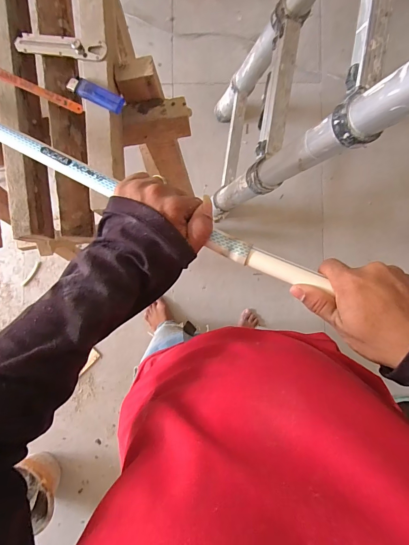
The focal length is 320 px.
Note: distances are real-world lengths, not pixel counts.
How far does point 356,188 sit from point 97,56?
1153 mm

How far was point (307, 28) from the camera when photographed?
131.4cm

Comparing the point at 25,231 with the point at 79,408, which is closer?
the point at 25,231

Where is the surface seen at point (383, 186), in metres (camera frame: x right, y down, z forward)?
(0.726, -0.349, 1.301)

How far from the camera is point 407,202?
1.303 metres

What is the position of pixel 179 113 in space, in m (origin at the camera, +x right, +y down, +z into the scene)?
(-0.040, -0.255, 0.509)

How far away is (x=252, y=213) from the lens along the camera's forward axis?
1272mm

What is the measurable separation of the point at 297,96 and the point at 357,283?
1391 mm

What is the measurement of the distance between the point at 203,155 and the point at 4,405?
117.7cm

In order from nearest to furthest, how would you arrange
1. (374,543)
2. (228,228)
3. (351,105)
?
(374,543)
(351,105)
(228,228)

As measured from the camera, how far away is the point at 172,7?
1351mm

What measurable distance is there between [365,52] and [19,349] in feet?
1.864

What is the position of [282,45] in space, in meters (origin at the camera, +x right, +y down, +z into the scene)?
(0.185, -0.538, 0.756)

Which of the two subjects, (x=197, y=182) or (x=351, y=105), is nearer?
(x=351, y=105)

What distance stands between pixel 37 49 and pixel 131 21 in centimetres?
116.6

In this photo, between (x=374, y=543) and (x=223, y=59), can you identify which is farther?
(x=223, y=59)

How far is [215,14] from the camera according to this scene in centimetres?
134.0

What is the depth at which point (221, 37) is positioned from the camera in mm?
1333

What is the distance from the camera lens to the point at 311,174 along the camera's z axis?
124.5 centimetres

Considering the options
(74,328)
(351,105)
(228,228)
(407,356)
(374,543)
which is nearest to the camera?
(374,543)

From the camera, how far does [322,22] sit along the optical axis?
1.326 m

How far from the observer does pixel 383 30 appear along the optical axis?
0.450m

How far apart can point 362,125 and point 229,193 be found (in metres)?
0.509
